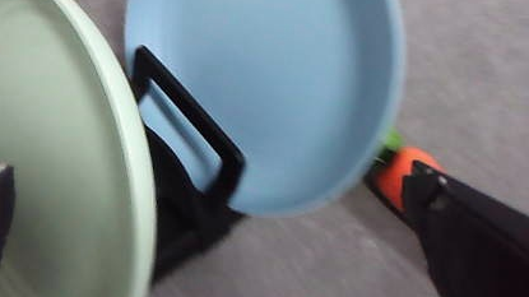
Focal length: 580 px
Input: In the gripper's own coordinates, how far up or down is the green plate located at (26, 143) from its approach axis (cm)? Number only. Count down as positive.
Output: 6.9
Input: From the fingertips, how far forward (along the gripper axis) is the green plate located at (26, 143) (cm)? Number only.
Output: 14.8
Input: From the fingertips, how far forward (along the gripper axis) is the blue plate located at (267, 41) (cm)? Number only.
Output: 22.9
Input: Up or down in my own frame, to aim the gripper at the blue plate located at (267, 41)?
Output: down
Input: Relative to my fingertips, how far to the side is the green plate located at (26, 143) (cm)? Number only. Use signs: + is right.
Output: -9.5
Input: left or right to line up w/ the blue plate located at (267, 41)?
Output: right
